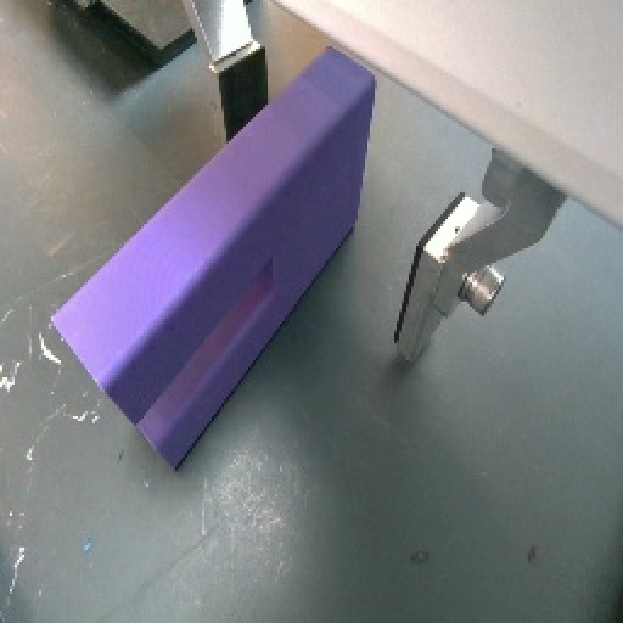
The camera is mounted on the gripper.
Where along the depth axis is the surface at <517, 380>, counting from the camera? A rough figure will do. Tell me briefly. About 13 centimeters.
Need depth of the surface at <480, 597> from the camera. A rough figure will do. Tell me briefly. Somewhere near 11 centimeters.
I'm wondering how far the surface at <217, 164> is from the surface at <458, 356>. A rough figure will do. Answer in a sentence. I'd say 10 centimeters.
distance camera the surface at <458, 356>
A rough figure will do. Answer in a sentence. I'd say 14 centimeters.
Is it the case that the surface at <473, 473> is closer to the camera than the surface at <183, 198>? Write 1 for yes and 0 for no. 0
Give me the depth of the surface at <517, 546>. A rough figure will do. Tell me briefly. Roughly 11 centimeters.
What's the 3D distance the surface at <473, 473> to the surface at <183, 198>? A rough figure will do. Tell me briefly. approx 11 centimeters
is the surface at <217, 164> closer than 13 centimeters to the camera
Write 1 for yes and 0 for no. 1
